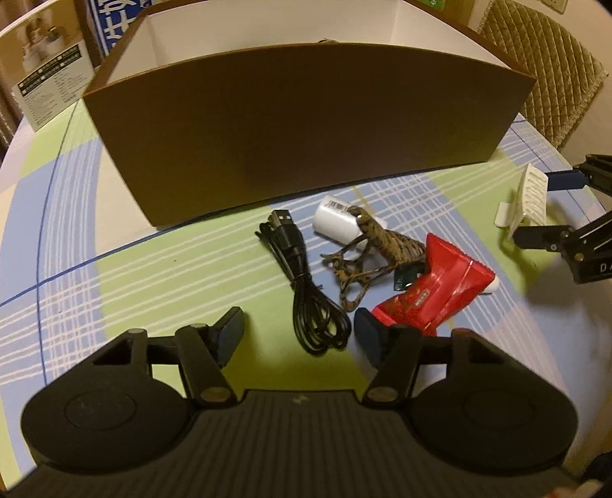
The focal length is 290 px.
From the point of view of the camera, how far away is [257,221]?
0.206 meters

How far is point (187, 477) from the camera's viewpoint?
0.112 feet

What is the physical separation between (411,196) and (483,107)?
10.2 cm

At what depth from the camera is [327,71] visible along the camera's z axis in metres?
0.130

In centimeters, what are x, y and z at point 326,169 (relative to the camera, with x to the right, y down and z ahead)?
(1.9, -5.3, 20.1)

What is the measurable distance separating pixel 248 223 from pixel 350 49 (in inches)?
5.34

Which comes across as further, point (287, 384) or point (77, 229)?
point (77, 229)

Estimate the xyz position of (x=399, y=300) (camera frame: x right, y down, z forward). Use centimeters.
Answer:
(6.0, 3.4, 16.2)

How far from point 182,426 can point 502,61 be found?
342mm

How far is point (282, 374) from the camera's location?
152mm

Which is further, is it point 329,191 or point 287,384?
point 329,191

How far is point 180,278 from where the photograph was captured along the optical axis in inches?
7.10

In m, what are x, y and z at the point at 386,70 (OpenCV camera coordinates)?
(0.050, -0.099, 0.136)

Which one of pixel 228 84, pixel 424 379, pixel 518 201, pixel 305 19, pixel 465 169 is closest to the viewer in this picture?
pixel 228 84

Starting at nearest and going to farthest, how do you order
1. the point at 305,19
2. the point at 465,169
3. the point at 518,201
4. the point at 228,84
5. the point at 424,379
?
the point at 228,84
the point at 424,379
the point at 518,201
the point at 465,169
the point at 305,19

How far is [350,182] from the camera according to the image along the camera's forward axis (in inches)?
9.01

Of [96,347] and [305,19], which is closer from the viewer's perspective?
[96,347]

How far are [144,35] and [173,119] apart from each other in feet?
0.659

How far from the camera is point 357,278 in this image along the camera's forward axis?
6.95 inches

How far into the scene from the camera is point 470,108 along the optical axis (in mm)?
178

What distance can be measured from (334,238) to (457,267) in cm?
8.2

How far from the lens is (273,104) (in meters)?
0.140

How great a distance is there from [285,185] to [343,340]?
0.372 feet
